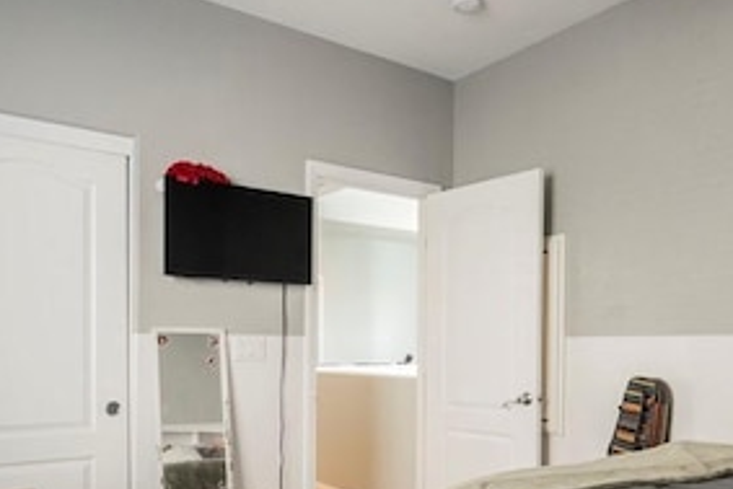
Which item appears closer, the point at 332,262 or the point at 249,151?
the point at 249,151

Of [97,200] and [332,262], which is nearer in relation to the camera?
[97,200]

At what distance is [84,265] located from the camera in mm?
2771

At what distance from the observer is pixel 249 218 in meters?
3.18

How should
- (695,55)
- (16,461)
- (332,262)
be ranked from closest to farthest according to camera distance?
1. (16,461)
2. (695,55)
3. (332,262)

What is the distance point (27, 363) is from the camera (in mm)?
2575

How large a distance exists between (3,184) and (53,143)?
0.27 m

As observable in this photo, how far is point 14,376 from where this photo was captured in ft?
8.34

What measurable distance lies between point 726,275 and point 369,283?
4394mm

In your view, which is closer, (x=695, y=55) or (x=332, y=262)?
(x=695, y=55)

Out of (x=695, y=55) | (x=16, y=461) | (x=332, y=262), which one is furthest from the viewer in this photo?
(x=332, y=262)

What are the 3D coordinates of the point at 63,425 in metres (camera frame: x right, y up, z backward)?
(-1.27, -0.77, -2.62)

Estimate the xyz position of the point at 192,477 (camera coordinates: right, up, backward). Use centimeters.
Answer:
(-79, -108, -281)

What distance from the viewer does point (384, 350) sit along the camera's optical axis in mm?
6870

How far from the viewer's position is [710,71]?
9.52 ft

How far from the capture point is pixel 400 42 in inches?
144

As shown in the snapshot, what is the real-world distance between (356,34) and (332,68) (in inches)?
8.0

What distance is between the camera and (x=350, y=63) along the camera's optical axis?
146 inches

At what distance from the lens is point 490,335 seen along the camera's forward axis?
339 centimetres

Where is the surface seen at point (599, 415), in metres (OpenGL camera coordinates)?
(1.12, -0.84, -3.01)

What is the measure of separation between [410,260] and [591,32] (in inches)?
160

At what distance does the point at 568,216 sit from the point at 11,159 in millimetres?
2542

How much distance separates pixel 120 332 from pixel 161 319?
188 mm
